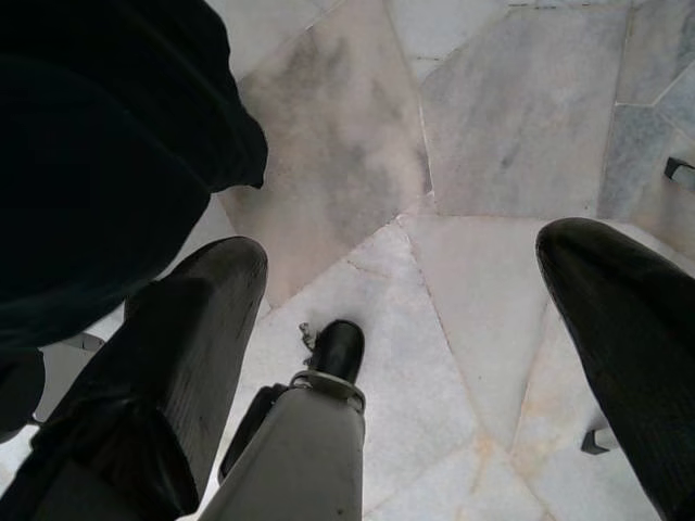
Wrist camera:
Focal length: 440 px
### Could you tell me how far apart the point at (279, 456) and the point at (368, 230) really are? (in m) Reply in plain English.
Somewhere around 0.442m.

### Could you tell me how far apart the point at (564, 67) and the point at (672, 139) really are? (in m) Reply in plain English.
Somewhere around 0.178m.

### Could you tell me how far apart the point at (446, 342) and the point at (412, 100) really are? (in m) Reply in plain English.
Somewhere around 0.348m.

